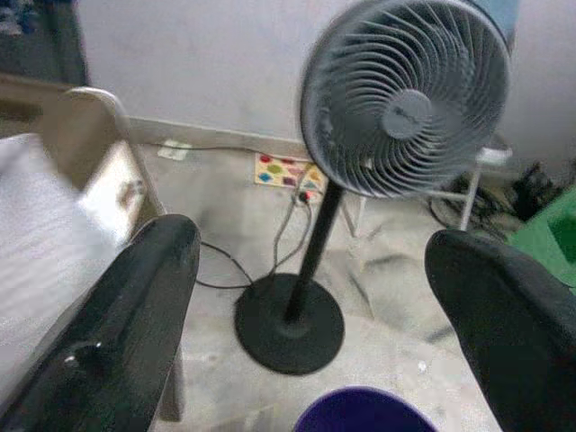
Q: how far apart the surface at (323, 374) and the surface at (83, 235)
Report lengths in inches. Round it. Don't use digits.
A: thirty-two inches
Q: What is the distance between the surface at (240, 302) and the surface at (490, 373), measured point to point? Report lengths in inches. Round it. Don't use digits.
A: thirty-six inches
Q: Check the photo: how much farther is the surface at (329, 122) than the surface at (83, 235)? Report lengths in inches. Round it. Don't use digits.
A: eleven inches
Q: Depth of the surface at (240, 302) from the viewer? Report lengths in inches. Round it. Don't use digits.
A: thirty-eight inches
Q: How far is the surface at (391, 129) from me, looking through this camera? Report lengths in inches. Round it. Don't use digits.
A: eighteen inches
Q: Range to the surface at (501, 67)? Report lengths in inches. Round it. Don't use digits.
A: seventeen inches
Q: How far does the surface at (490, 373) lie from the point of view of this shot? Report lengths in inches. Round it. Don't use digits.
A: three inches
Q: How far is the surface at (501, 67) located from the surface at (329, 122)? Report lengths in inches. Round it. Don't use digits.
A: eight inches
